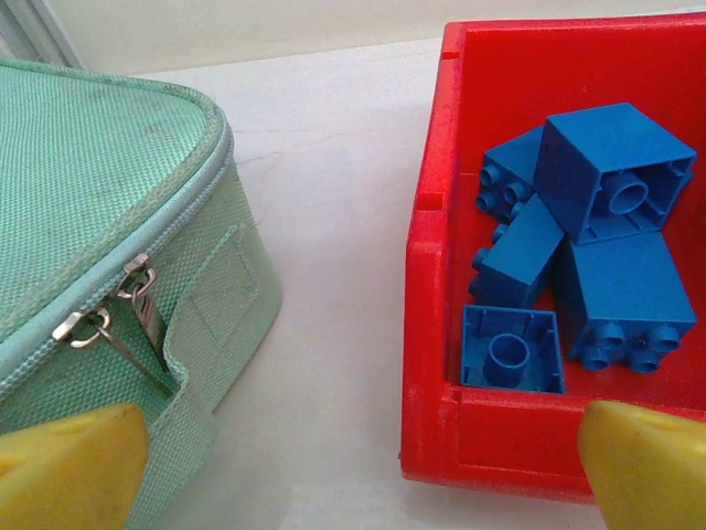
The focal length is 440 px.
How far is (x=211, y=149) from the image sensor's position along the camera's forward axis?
132 millimetres

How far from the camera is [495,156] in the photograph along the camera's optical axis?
0.653 ft

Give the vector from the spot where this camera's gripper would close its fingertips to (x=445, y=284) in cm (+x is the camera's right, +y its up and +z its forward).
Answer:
(2.2, 3.0, 1.8)

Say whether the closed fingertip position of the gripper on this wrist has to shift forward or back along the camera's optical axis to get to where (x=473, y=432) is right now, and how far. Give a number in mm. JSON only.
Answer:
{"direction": "forward", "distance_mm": 21}

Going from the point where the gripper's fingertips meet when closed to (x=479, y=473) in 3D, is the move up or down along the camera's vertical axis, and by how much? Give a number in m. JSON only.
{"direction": "down", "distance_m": 0.021}

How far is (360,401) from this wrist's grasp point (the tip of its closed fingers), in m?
0.073

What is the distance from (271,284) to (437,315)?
0.318 feet

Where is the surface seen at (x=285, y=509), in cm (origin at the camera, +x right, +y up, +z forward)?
(-2.3, -8.1, 14.3)

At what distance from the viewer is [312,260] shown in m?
0.216

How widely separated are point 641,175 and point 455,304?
8.2 cm

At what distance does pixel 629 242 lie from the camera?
0.503 ft

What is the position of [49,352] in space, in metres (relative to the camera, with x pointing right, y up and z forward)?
(-0.067, -0.020, 0.095)

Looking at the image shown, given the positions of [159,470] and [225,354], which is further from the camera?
[225,354]

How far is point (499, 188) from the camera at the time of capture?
0.201m

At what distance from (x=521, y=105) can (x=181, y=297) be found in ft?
0.571

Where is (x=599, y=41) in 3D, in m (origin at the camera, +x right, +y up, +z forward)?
(0.103, 0.094, 0.180)

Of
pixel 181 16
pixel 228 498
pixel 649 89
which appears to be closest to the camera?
pixel 228 498

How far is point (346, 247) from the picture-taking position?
0.219 metres

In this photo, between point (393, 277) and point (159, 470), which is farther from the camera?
point (393, 277)

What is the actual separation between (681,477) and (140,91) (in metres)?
0.186

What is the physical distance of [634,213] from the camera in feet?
0.511

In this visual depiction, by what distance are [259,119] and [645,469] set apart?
30.5 centimetres

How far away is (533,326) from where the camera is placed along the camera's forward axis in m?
0.151

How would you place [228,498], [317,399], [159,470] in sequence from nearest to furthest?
[159,470] → [228,498] → [317,399]

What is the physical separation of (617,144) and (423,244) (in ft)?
0.290

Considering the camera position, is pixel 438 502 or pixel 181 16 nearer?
pixel 438 502

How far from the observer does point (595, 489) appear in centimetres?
8.9
